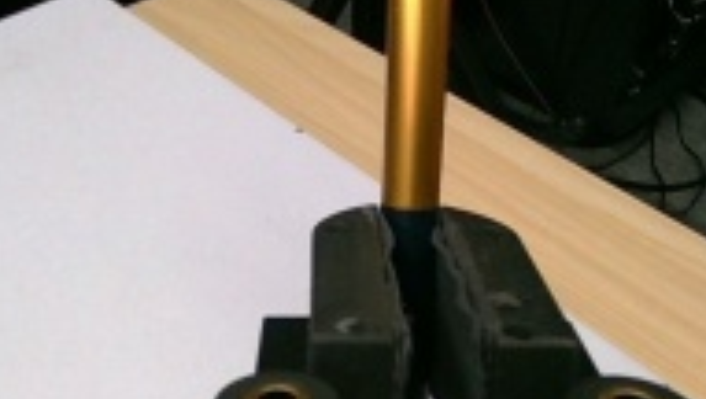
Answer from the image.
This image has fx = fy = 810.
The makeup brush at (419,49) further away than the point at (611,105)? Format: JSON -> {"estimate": false}
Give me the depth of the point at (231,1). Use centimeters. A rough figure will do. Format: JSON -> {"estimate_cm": 52}
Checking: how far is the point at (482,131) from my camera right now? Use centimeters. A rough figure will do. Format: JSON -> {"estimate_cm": 42}
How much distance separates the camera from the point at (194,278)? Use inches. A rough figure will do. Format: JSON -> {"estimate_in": 12}
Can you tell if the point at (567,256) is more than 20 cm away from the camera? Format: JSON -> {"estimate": true}
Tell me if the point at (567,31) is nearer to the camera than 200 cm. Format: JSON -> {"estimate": true}
